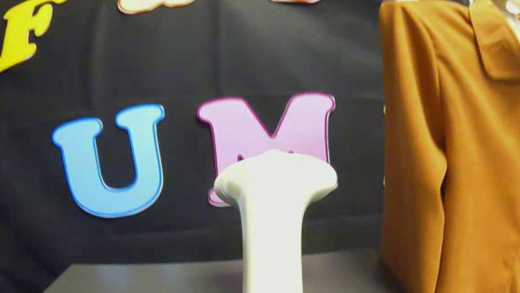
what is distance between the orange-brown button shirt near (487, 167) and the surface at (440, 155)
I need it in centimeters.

They're about 6.8 cm apart.

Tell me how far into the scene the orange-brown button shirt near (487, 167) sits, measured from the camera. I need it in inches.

Depth: 10.1 in.

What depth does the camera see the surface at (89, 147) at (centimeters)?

Approximately 71.3 cm.

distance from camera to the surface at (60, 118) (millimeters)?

Roughly 692 mm.

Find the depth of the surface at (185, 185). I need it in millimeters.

The depth is 765 mm.

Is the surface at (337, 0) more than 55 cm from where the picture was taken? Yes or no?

yes

